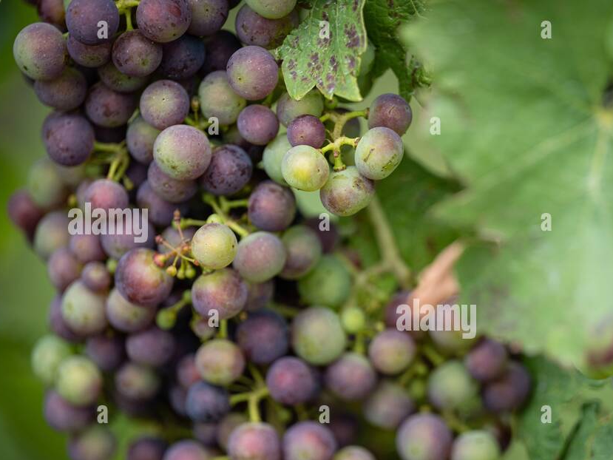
From pixel (407,435), how far is the purple grape at (183,151)?
Answer:
About 96 millimeters.
How far do you reckon pixel (493,299) is from pixel (384,407)?
Answer:
About 96 millimeters.
Which of these two is further from the camera: the purple grape at (183,151), pixel (407,435)?
Answer:
Pixel (407,435).
Checking: how far is pixel (603,177) from my camera right now?
Answer:
About 284 millimeters.
In this photo, does pixel (493,299) lie less than 550 millimeters from the point the shot was taken from?
Answer:
Yes.
Estimate depth: pixel (384,407).
Answer:
About 380 millimeters.
